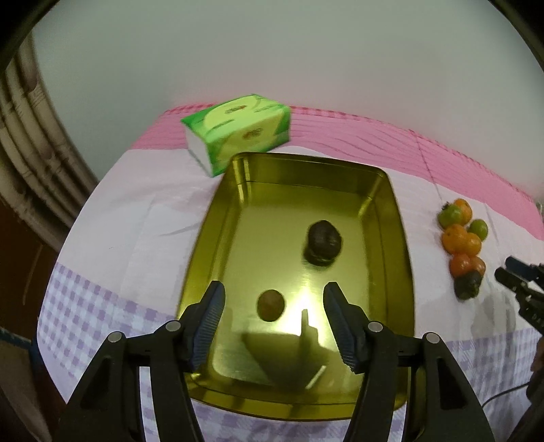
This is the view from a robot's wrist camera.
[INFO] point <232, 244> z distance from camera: 21.2 centimeters.
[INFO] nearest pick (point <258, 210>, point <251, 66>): Point <258, 210>.
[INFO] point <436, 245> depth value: 20.5 centimeters.
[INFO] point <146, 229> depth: 21.7 centimeters.
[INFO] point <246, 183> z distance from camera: 25.3 centimeters.
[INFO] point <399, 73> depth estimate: 25.3 centimeters.
